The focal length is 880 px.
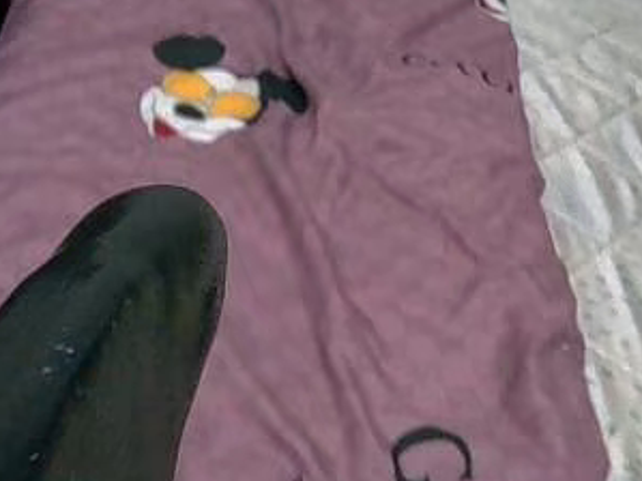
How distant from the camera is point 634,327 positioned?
22.33 inches

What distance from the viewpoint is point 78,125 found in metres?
0.64

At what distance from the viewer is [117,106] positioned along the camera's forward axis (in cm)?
66.0

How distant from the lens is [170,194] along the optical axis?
99 mm

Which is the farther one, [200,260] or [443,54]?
[443,54]

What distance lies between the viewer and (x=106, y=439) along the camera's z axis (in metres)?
0.07

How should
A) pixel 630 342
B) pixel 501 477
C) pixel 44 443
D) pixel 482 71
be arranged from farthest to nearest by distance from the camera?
pixel 482 71
pixel 630 342
pixel 501 477
pixel 44 443

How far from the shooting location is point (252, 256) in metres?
0.56

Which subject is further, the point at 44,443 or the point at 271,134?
the point at 271,134

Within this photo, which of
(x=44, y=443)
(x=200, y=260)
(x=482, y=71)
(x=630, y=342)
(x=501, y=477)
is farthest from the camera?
(x=482, y=71)

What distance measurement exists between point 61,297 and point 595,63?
2.669ft

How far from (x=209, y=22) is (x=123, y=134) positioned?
0.534 ft

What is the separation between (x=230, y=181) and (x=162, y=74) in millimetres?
140

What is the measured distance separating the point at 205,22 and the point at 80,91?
0.13 metres

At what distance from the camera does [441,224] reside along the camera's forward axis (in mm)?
581

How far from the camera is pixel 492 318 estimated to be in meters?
0.52

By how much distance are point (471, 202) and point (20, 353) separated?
0.54 metres

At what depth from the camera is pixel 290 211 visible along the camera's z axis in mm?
587

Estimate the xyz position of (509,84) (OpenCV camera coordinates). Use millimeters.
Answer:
(161, -133, 725)

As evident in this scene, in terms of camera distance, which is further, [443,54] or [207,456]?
[443,54]

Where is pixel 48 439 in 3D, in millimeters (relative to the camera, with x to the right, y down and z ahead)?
(-19, 14, 64)

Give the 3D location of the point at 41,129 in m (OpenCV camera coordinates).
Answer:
(-0.190, -0.077, 0.630)

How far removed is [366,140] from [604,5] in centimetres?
42.4
